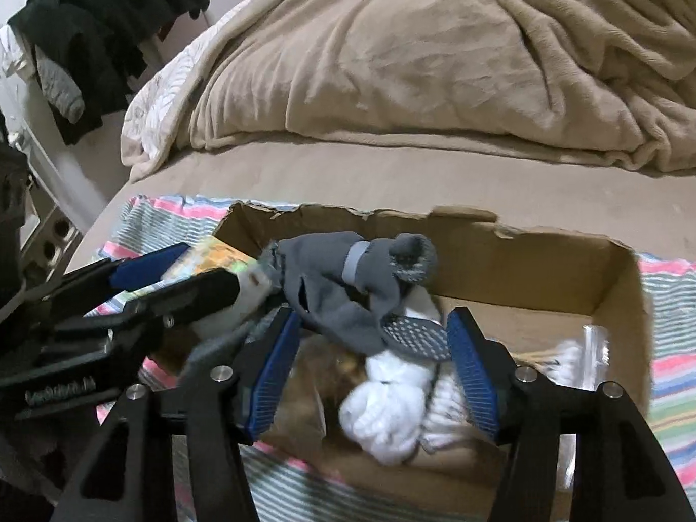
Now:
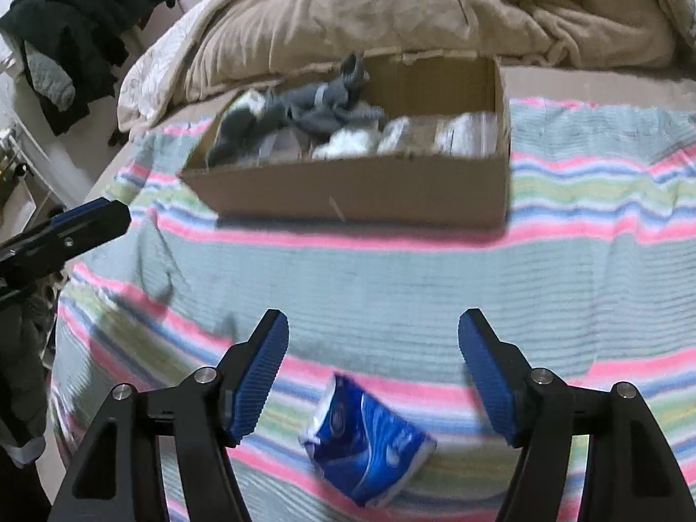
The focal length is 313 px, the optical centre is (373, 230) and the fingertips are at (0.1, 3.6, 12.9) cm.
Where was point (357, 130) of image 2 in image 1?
[408, 362]
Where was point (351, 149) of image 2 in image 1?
[400, 407]
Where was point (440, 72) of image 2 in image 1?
[551, 252]
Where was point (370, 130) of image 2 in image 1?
[426, 367]
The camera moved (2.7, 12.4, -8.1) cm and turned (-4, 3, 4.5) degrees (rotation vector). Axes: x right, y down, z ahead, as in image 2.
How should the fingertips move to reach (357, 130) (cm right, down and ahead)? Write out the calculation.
Same point in image 1: (408, 362)
Lens distortion: small
Corrected for the turn = (408, 362) rotated by (4, -3, -4.5) degrees = (400, 334)
Disparity in y = 334 - 130 = 204 px
Pixels from centre = 334 - 230 = 104 px
Depth = (focal length · move down - pixels from centre · move ahead) / disparity = (313 · 12.4 - 104 · (-8.1)) / 204 = (3881.2 - (-842.4)) / 204 = 4723.6 / 204 = 23.2 cm
Right of the camera ≈ -1.2 cm
Down from the camera ≈ -7.7 cm
From the fingertips = (right, down, depth) - fingertips = (-1.2, -7.7, 23.2) - (0.1, 3.6, 12.9) = (-1.3, -11.3, 10.3) cm
Between the fingers? no
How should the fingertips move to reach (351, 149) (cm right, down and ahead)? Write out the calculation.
Same point in image 1: (400, 407)
Lens distortion: noticeable, but triangulation still works here
Corrected for the turn = (400, 407) rotated by (4, -3, -4.5) degrees = (395, 377)
Disparity in y = 377 - 149 = 228 px
Pixels from centre = 377 - 230 = 147 px
Depth = (focal length · move down - pixels from centre · move ahead) / disparity = (313 · 12.4 - 147 · (-8.1)) / 228 = (3881.2 - (-1190.7)) / 228 = 5071.9 / 228 = 22.2 cm
Right of the camera ≈ -1.6 cm
Down from the camera ≈ -5.9 cm
From the fingertips = (right, down, depth) - fingertips = (-1.6, -5.9, 22.2) - (0.1, 3.6, 12.9) = (-1.7, -9.5, 9.3) cm
Between the fingers? no
